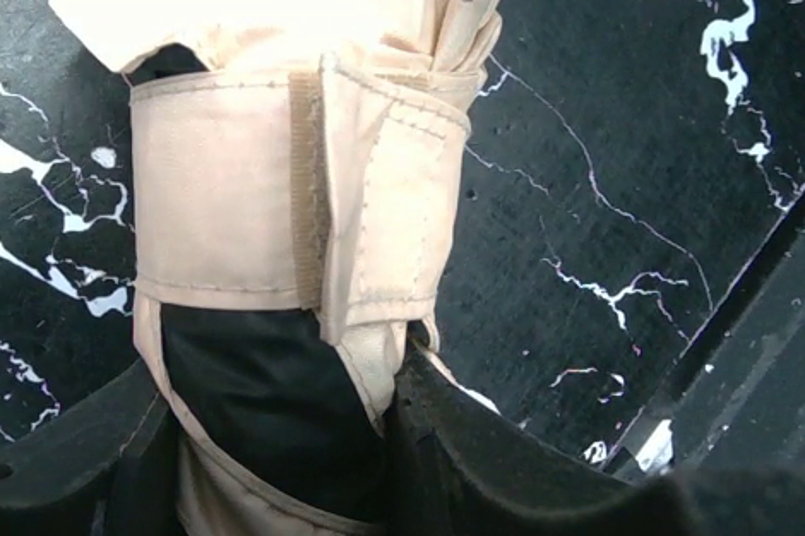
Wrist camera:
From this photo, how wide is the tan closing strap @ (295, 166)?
3.0 centimeters

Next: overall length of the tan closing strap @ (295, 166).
4.3 centimeters

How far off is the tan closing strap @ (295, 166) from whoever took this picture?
9.2 centimeters

